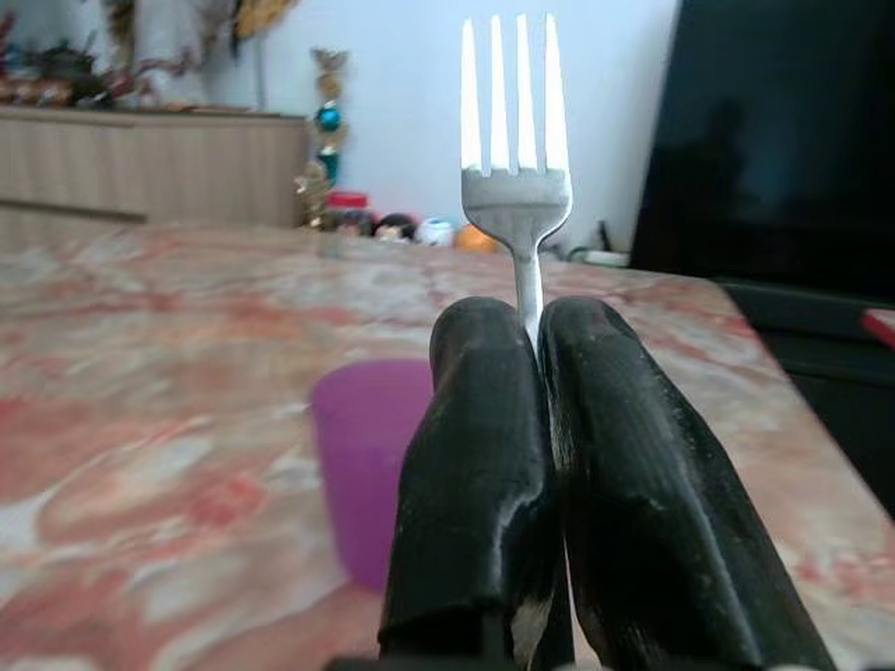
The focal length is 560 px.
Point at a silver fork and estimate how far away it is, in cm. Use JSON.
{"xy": [523, 206], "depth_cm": 11.8}
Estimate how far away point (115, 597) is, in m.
0.234
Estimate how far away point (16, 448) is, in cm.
32.6
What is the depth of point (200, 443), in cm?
34.1
